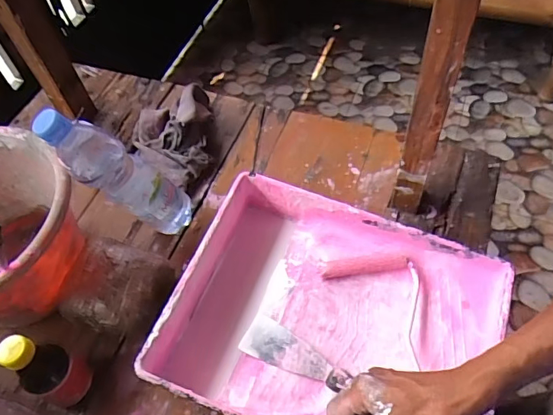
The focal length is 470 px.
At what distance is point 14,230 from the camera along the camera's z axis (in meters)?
0.681

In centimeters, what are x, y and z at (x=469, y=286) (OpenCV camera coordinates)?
(23.6, 9.7, 57.2)

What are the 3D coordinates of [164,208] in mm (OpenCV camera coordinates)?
(-146, 2, 611)

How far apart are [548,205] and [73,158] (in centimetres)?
145.1

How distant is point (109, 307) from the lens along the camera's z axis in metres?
0.538

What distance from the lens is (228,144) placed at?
0.786 m

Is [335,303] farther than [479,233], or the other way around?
[479,233]

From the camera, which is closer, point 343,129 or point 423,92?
point 423,92

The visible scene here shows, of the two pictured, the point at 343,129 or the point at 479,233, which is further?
the point at 343,129

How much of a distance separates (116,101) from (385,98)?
1215 millimetres

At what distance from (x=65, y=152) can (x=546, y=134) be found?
166.3 centimetres

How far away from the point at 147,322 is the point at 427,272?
1.141 ft

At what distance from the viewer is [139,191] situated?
58.1 centimetres

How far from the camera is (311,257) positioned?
605 millimetres

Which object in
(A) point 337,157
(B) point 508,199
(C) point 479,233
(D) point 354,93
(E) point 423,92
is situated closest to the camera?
(E) point 423,92

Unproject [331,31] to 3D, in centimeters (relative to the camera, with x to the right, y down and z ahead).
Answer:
(24.4, -77.7, 206.3)

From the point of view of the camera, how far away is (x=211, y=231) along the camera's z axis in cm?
57.4

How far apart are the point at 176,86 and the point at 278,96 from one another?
1.102m

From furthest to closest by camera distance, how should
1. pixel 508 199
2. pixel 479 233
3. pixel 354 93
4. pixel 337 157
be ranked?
pixel 354 93, pixel 508 199, pixel 337 157, pixel 479 233

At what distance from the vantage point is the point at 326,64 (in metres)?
1.935

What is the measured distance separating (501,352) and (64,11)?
144.2 centimetres

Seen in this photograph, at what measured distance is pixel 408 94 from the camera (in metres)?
1.793

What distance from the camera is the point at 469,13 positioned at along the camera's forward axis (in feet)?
1.306
